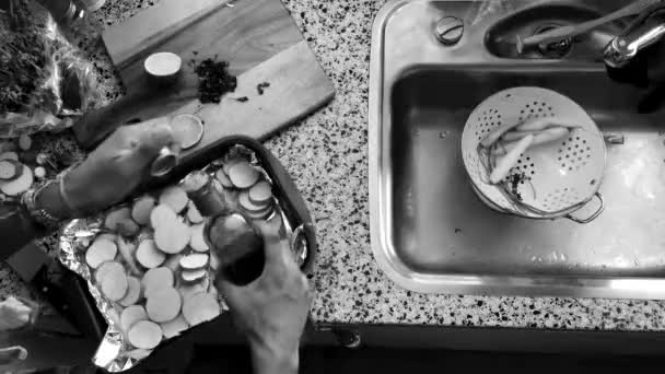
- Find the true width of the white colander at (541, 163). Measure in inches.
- 9.4 in
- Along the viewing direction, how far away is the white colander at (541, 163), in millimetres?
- 1351 mm
